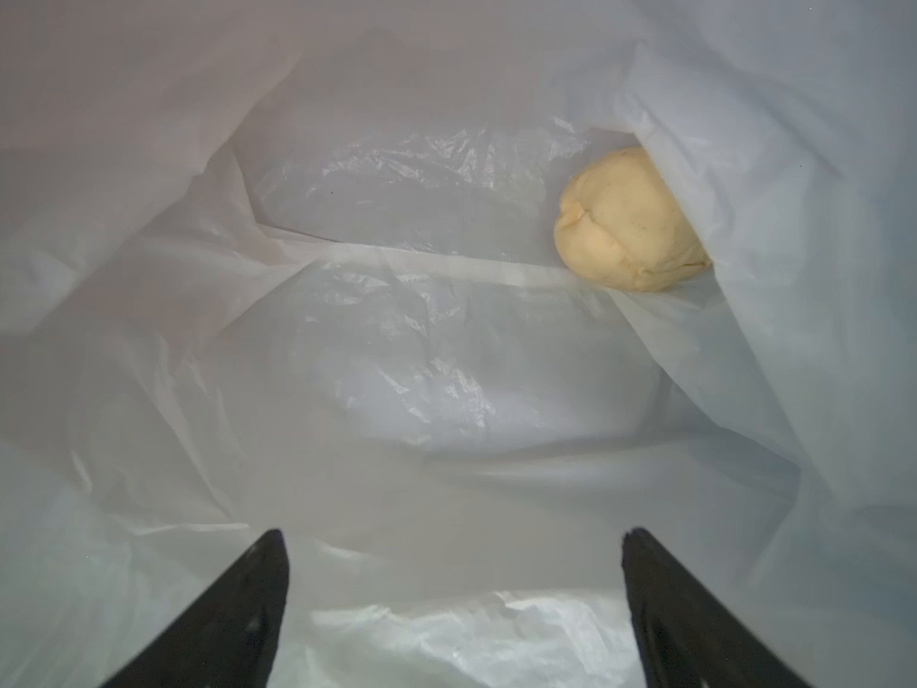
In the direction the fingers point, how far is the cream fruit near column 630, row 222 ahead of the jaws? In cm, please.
12.6 centimeters
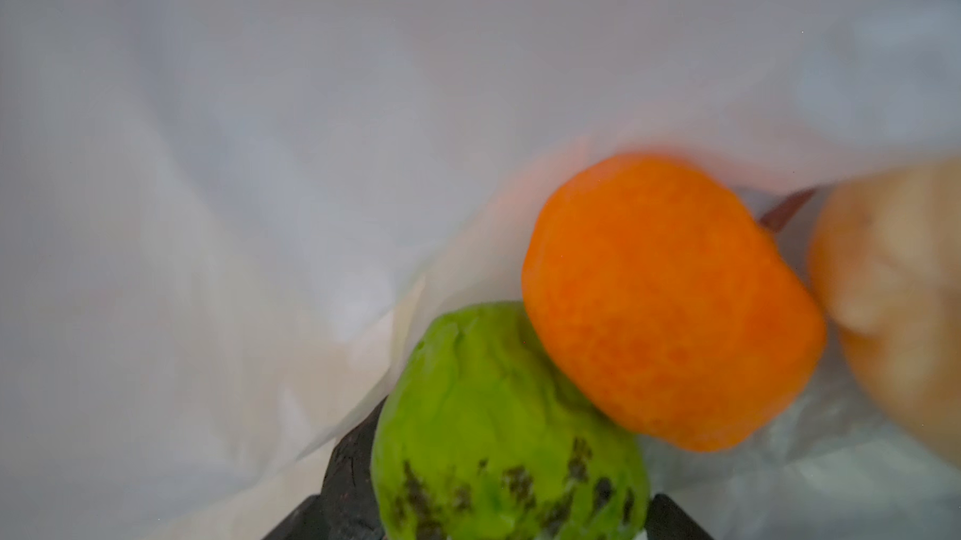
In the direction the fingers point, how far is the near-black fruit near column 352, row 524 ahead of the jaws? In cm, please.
2.5 centimeters
